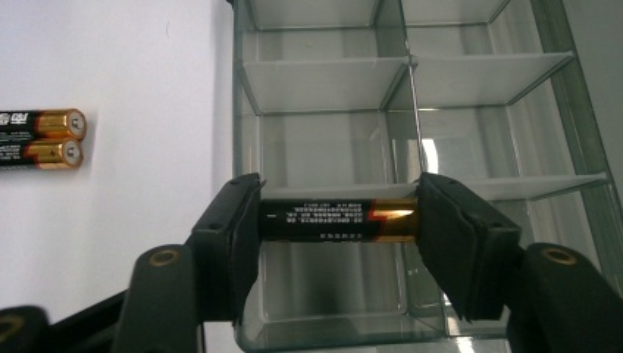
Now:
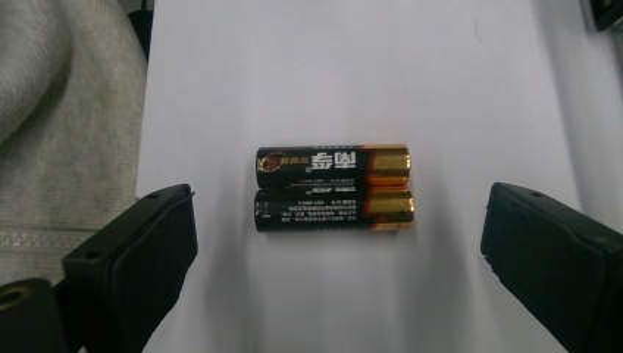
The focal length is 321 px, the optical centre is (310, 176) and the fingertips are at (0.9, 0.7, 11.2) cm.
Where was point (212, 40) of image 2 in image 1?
out of view
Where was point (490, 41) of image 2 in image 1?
[175, 36]
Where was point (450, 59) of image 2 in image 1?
[143, 50]
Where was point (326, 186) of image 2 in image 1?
[8, 137]
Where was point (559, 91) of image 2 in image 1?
[215, 72]
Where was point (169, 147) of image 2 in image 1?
out of view
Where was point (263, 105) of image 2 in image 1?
out of view
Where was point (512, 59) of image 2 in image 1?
[187, 49]
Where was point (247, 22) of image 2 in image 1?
out of view
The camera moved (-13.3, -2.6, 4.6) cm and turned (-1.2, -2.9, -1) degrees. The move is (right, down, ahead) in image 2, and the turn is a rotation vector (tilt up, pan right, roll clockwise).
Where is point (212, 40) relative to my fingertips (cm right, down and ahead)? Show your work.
Match in image 1: out of view, so can't triangulate
Depth by eye ≈ 13.0 cm
Right of the camera = (x − centre x) × depth / focal length = (212 − 310) × 13.0 / 321 = -4.0 cm
Down from the camera = (y − centre y) × depth / focal length = (40 − 176) × 13.0 / 321 = -5.5 cm
Offset = (right, down, depth) − fingertips = (-4.0, -5.5, 13.0) − (0.9, 0.7, 11.2) = (-4.9, -6.2, 1.8) cm
Between the fingers? no
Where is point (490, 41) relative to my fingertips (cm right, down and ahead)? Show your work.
Match in image 1: (175, 36)
Lens distortion: small
Without the rotation = (175, 36) rotated by (1.2, 2.9, 1) degrees = (195, 29)
Shift in x = 195 − 490 = -295 px
Pixels from centre = 195 − 310 = -115 px
Depth = (focal length × move right − pixels from centre × move ahead) / shift = (321 × (-13.3) − (-115) × 4.6) / (-295) = (-4269.3 − (-529)) / (-295) = -3740.3 / (-295) = 12.7 cm
Right of the camera = (x − centre x) × depth / focal length = (490 − 310) × 12.7 / 321 = 7.1 cm
Down from the camera = (y − centre y) × depth / focal length = (41 − 176) × 12.7 / 321 = -5.3 cm
Offset = (right, down, depth) − fingertips = (7.1, -5.3, 12.7) − (0.9, 0.7, 11.2) = (6.2, -6.0, 1.5) cm
Between the fingers? no
